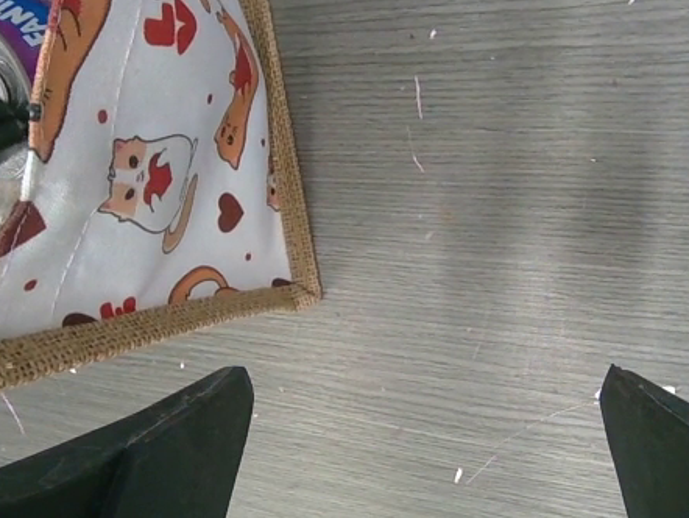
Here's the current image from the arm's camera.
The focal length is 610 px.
the canvas bag at (x=155, y=225) along-axis offset from fingertips (centimeters) ... 6.5
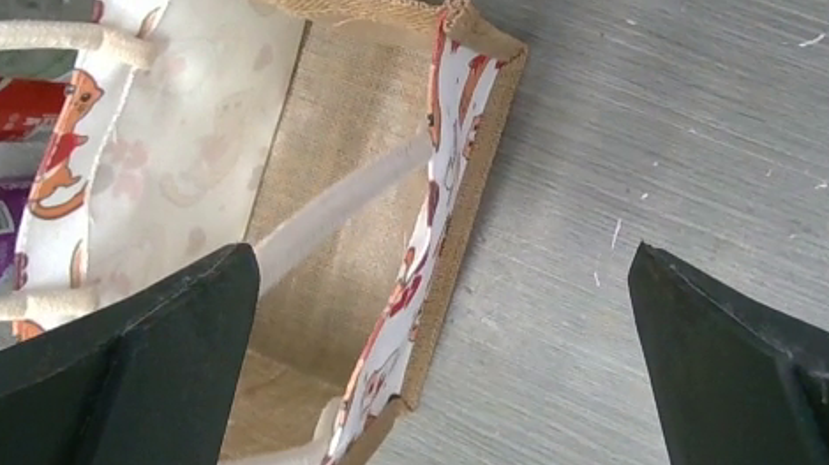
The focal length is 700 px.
the canvas bag at (x=293, y=164) along-axis offset from fingertips (centimeters) ... 18.2
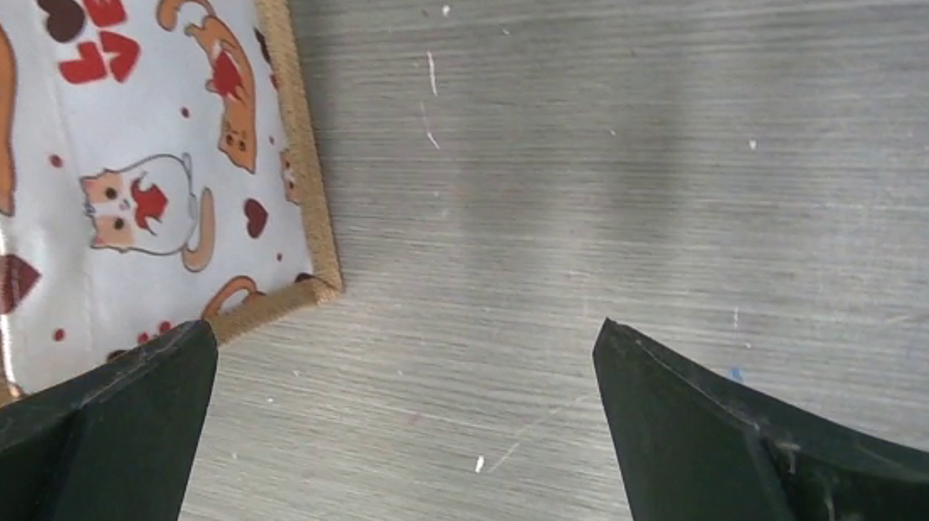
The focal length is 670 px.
the canvas bag at (x=137, y=122) along-axis offset from fingertips (centimeters) ... 8.7
